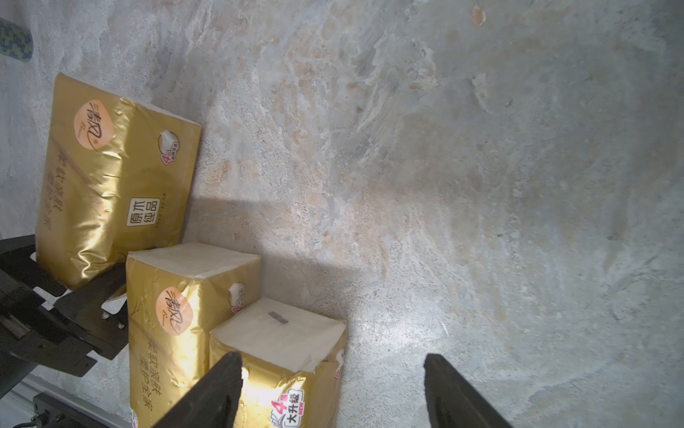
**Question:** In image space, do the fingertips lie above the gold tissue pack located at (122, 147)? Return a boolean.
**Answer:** false

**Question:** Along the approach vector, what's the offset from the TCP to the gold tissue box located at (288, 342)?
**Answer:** 0.054 m

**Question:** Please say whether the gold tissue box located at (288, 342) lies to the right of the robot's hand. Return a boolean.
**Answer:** false

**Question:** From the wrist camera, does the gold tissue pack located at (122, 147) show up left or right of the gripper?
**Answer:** left

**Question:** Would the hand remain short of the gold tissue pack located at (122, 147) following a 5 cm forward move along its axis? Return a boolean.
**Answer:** true

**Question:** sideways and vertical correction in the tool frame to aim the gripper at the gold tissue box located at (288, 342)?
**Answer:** left by 0.031 m / down by 0.055 m

